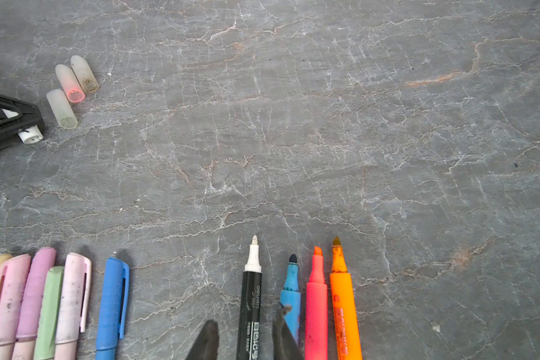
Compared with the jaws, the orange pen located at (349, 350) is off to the right.
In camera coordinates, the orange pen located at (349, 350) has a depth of 0.16 m.
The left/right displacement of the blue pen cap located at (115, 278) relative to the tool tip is 0.10 m to the left.
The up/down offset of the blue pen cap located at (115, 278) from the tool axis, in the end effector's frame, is 0.04 m down.
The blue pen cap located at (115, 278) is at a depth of 0.18 m.
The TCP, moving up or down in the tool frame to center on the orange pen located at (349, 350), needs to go 0.07 m down.
